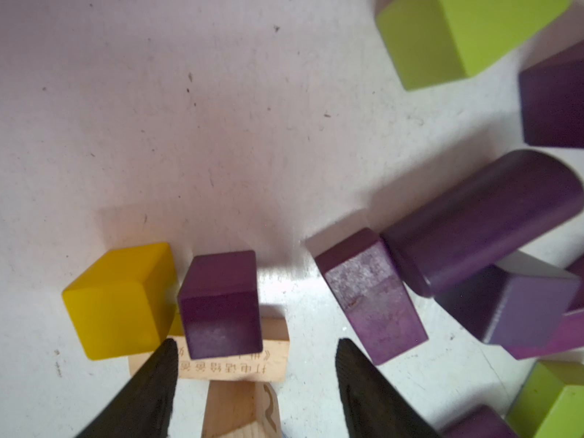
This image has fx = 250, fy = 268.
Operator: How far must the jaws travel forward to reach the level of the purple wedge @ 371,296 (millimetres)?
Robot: 18 mm
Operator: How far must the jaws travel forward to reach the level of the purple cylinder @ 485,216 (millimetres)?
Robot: 15 mm
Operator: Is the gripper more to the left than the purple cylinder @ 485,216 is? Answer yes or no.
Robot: Yes
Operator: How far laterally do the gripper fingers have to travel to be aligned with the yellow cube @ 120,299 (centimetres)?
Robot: Left 5 cm
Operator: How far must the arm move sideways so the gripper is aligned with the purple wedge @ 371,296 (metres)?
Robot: Right 0.05 m
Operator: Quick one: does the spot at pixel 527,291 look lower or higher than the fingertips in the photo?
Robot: Higher
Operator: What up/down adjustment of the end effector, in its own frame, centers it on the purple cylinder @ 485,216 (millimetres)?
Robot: Up 49 mm
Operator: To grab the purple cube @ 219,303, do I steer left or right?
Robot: Left
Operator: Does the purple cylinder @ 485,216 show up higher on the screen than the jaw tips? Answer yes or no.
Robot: Yes
